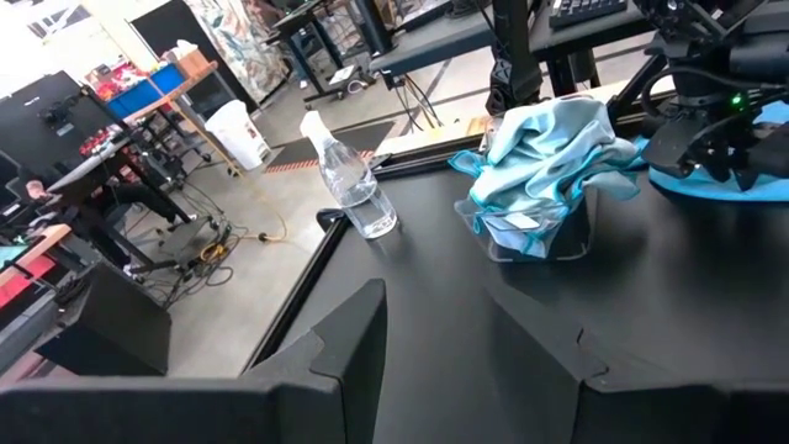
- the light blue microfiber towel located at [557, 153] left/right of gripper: right
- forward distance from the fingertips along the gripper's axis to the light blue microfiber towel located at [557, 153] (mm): 386
